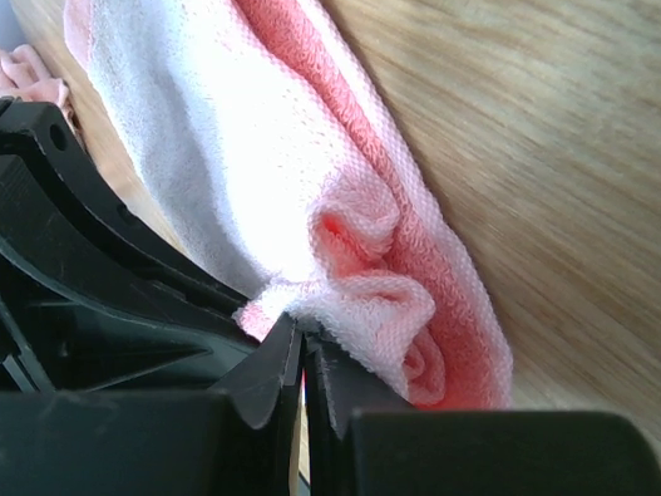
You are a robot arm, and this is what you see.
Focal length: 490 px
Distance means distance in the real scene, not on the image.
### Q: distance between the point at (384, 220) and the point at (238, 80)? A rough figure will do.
about 5 centimeters

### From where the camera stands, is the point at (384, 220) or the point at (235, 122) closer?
the point at (384, 220)

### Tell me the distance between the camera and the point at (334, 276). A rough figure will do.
about 12 centimeters

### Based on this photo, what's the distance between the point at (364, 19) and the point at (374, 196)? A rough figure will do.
about 4 centimeters

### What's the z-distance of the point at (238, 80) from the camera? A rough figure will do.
about 13 centimeters

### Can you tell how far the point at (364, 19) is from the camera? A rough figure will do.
about 10 centimeters

